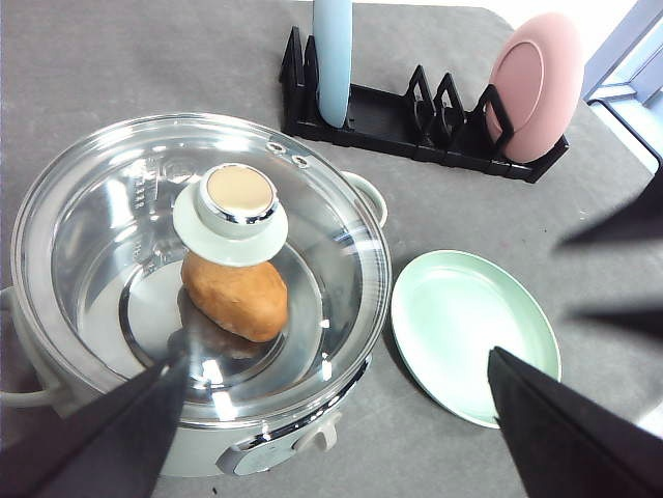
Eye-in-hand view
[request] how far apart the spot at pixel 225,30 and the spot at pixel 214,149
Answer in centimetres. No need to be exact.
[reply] Around 41 cm, point to point.
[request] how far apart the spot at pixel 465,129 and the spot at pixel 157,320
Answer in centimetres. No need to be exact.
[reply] Around 55 cm, point to point.
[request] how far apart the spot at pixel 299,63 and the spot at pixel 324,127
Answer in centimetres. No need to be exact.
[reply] Around 8 cm, point to point.
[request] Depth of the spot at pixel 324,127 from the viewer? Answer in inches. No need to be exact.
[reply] Roughly 24 in.
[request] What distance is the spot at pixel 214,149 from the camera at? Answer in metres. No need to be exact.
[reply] Depth: 0.39 m.
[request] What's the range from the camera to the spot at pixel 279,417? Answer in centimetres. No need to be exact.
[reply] Estimated at 28 cm.
